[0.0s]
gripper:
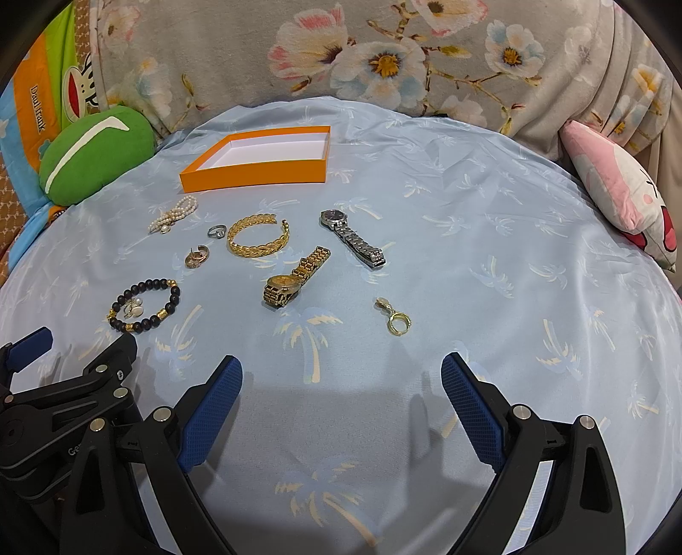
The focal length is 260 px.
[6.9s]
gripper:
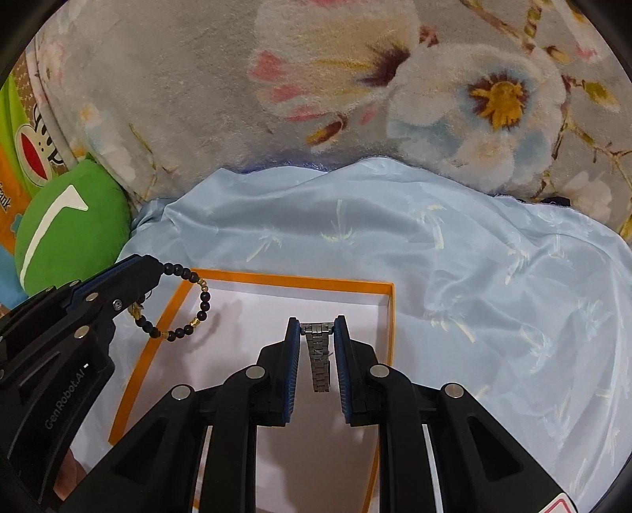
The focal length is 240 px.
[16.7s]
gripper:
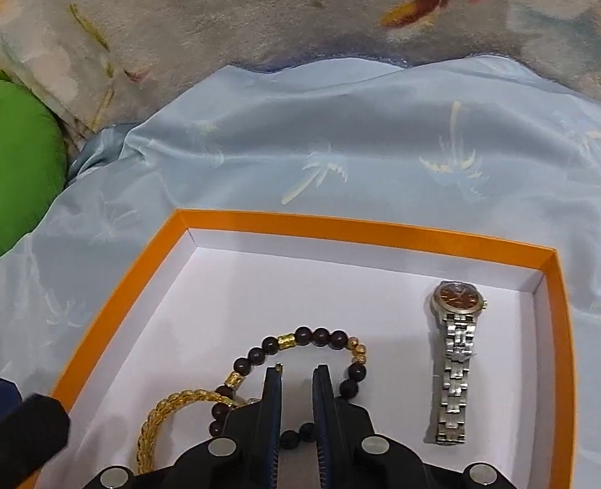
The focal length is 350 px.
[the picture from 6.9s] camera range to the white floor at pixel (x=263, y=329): 21cm
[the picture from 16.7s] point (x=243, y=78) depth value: 26cm
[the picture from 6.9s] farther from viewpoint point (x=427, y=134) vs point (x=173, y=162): Point (x=173, y=162)
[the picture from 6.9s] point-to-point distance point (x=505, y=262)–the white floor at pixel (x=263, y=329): 23cm
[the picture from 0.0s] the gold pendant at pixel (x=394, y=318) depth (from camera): 17cm
